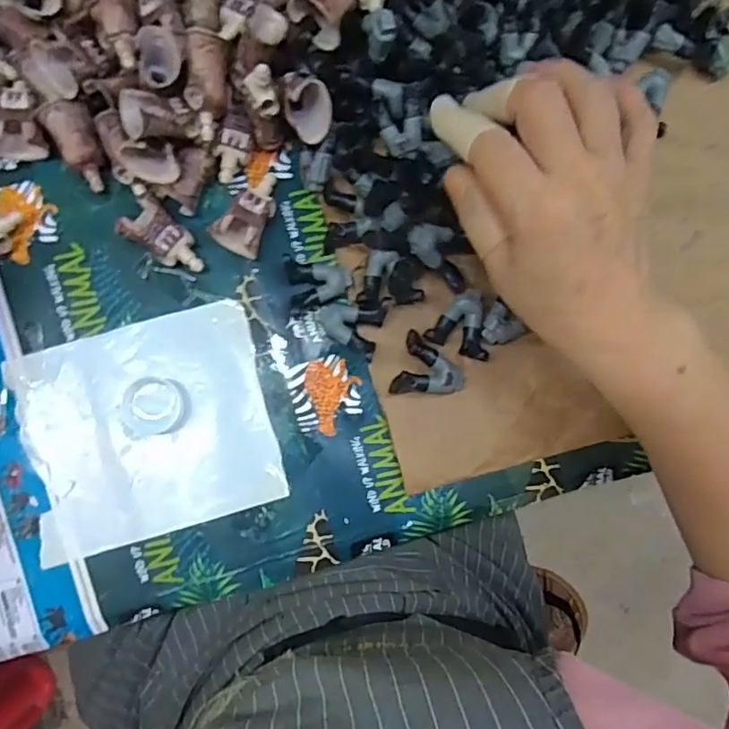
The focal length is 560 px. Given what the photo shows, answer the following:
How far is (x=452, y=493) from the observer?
0.330 m

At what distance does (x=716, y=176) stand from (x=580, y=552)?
0.876 m

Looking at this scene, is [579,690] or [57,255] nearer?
[579,690]

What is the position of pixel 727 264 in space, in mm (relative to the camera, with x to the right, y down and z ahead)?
(222, -58, 360)

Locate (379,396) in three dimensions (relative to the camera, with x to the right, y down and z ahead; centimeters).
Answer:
(0.8, 2.1, 33.5)

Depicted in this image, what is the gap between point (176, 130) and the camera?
1.013 feet

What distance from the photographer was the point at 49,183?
33.4 cm

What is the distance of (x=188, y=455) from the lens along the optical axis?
31.9cm

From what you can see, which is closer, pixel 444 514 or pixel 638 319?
pixel 638 319

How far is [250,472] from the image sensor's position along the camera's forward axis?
32.1 cm

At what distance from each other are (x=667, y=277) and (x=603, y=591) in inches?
34.39

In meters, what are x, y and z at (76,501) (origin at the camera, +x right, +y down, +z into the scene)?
(-0.167, 0.080, 0.313)

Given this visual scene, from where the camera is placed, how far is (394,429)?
33.3 cm

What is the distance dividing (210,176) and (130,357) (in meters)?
0.114

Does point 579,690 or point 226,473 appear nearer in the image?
point 579,690

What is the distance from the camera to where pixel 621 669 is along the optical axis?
979mm

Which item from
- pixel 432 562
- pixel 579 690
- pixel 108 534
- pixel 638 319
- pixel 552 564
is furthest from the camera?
pixel 552 564

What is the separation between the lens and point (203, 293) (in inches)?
13.18

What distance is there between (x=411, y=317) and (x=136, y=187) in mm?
174

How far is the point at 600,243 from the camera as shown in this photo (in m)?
0.256

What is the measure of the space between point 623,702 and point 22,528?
12.49 inches

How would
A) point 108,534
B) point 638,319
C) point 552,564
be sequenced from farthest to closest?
point 552,564 → point 108,534 → point 638,319

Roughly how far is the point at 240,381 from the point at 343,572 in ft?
0.525
